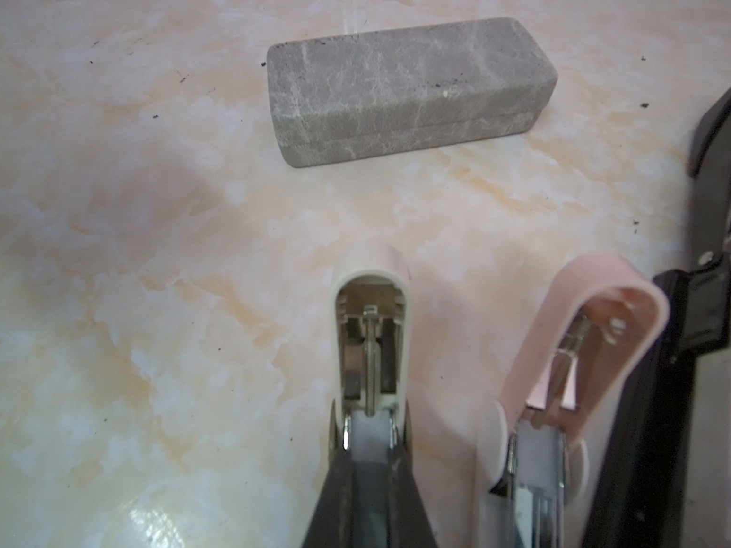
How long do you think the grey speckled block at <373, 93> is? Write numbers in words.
sixteen centimetres
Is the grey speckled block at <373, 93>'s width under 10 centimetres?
yes
